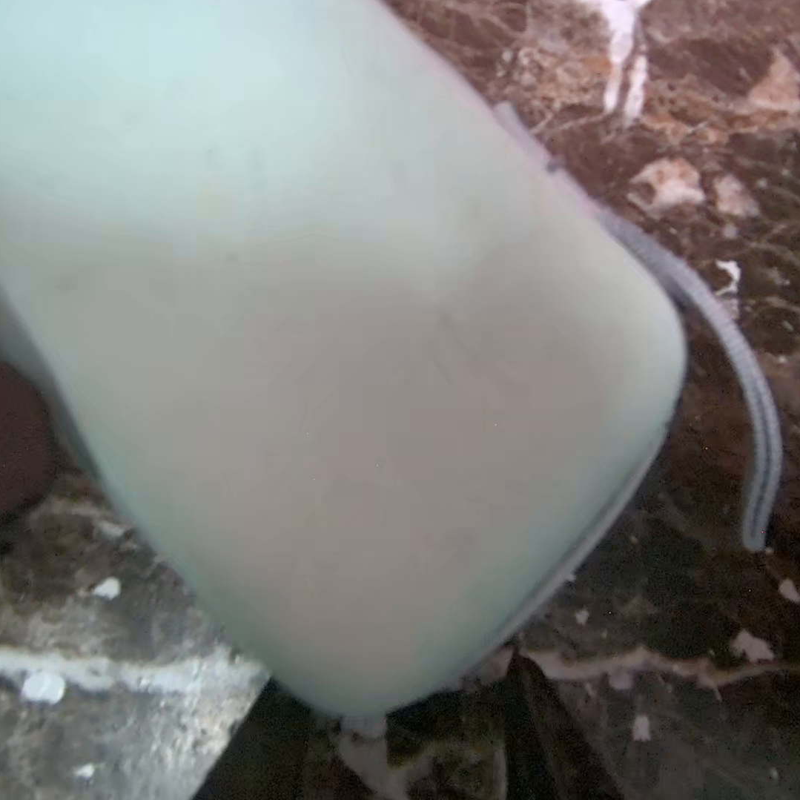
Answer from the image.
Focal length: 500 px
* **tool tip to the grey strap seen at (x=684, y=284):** 0.095 metres
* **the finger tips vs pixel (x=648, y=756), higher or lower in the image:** higher
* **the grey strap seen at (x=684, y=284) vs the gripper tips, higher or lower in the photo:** higher
